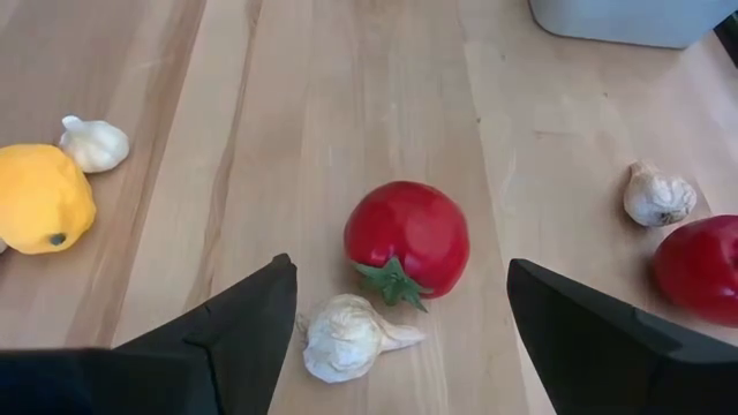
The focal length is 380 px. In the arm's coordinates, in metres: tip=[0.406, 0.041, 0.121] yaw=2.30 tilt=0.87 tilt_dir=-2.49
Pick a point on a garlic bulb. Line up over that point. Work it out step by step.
Garlic bulb: at (344, 337)
Where the gripper would land: (376, 334)
Offset right in the picture: about -0.016 m
Offset up in the picture: about -0.003 m
Picture right, in the arm's axes = (cos(yaw), sin(yaw)) = (cos(2.30), sin(2.30)) = (-0.666, 0.746)
Picture up, in the arm's axes = (-sin(yaw), cos(yaw)) = (-0.746, -0.666)
Move = offset right * picture right + offset up * picture up = -0.016 * (-0.666, 0.746) + (-0.003) * (-0.746, -0.666) = (0.013, -0.010) m
New position = tip + move = (0.406, 0.041) + (0.013, -0.010) = (0.419, 0.031) m
Length of the move = sqrt(0.013^2 + (-0.010)^2) = 0.016 m
Already lined up (within 0.02 m)? 0.016 < 0.02, so yes
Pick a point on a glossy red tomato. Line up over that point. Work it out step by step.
Glossy red tomato: at (407, 240)
Where the gripper would land: (376, 334)
Offset right in the picture: about 0.013 m
Offset up in the picture: about 0.040 m
Picture right, in the arm's axes = (cos(yaw), sin(yaw)) = (cos(2.30), sin(2.30)) = (-0.666, 0.746)
Picture up, in the arm's axes = (-sin(yaw), cos(yaw)) = (-0.746, -0.666)
Move = offset right * picture right + offset up * picture up = 0.013 * (-0.666, 0.746) + 0.040 * (-0.746, -0.666) = (-0.038, -0.017) m
New position = tip + move = (0.406, 0.041) + (-0.038, -0.017) = (0.368, 0.024) m
Length of the move = sqrt((-0.038)^2 + (-0.017)^2) = 0.042 m
Already lined up (within 0.02 m)? 0.042 >= 0.02, so no
